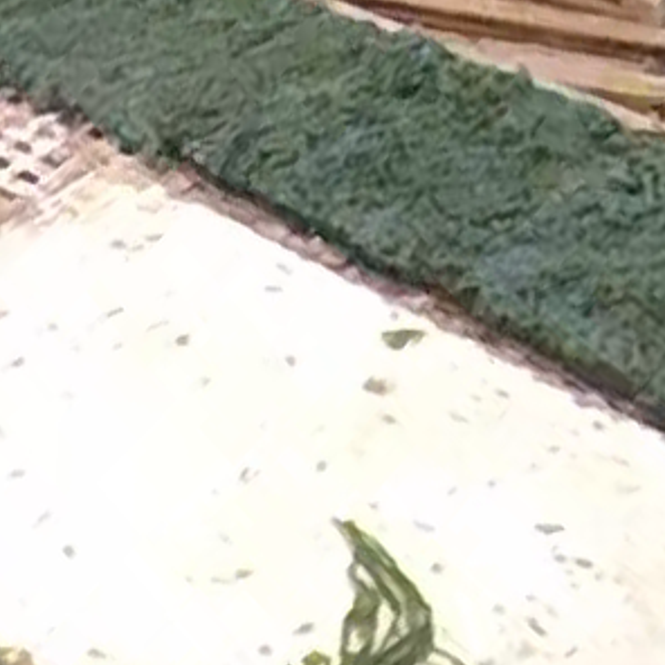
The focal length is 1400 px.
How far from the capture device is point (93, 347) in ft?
2.054

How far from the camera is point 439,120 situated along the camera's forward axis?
32.68 inches

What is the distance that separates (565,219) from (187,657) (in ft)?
1.173

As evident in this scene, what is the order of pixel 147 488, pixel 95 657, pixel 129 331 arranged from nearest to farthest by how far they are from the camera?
1. pixel 95 657
2. pixel 147 488
3. pixel 129 331

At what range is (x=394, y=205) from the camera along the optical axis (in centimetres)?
73.8

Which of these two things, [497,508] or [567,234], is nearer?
[497,508]

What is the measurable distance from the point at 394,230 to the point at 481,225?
0.051 m

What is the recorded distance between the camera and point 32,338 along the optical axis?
62.5 cm

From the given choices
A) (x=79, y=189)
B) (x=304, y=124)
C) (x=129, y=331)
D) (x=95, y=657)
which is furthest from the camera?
(x=304, y=124)

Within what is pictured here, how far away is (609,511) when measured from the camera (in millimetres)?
583

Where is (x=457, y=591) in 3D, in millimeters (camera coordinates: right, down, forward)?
(46, 97, 536)

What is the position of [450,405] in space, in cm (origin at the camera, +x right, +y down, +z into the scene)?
(5.1, 3.2, 61.7)

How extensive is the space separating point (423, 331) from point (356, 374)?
0.046 metres

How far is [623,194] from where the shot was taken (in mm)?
787

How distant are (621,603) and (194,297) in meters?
0.235

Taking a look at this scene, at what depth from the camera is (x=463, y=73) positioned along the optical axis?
0.897 meters

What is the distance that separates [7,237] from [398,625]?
0.287m

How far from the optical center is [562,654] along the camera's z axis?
52.5 cm

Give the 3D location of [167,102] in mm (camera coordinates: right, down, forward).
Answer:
(-95, -133, 798)

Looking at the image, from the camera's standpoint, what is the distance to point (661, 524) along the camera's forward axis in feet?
1.911

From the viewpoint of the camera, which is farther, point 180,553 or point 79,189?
point 79,189

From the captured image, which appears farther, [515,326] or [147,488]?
[515,326]

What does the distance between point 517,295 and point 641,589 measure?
0.606 ft
